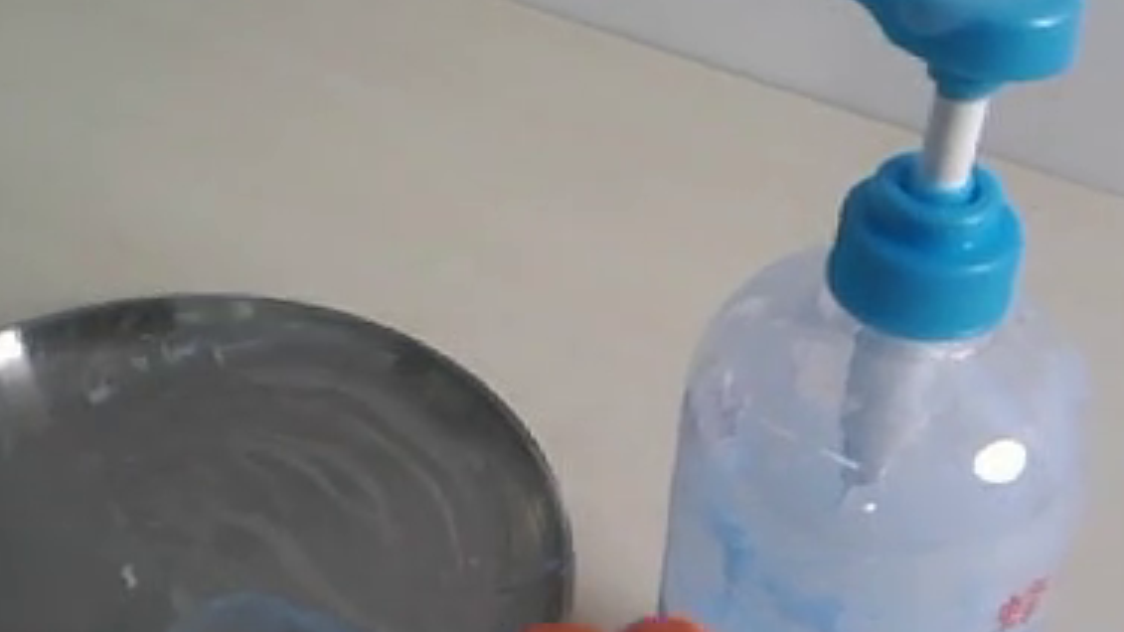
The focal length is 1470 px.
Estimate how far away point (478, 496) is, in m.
0.510
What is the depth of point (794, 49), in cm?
72.0
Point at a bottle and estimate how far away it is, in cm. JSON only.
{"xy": [878, 451], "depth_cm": 28.6}
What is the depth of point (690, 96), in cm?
72.5
